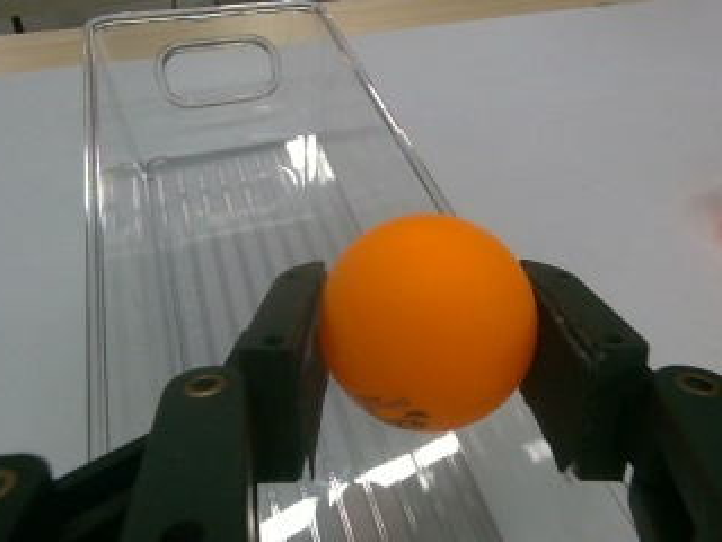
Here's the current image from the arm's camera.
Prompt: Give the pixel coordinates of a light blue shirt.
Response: no light blue shirt in this image

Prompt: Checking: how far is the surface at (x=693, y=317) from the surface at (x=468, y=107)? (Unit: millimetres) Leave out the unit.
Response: 176

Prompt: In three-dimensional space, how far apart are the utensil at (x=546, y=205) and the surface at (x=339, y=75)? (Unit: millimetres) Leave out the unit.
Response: no utensil in this image

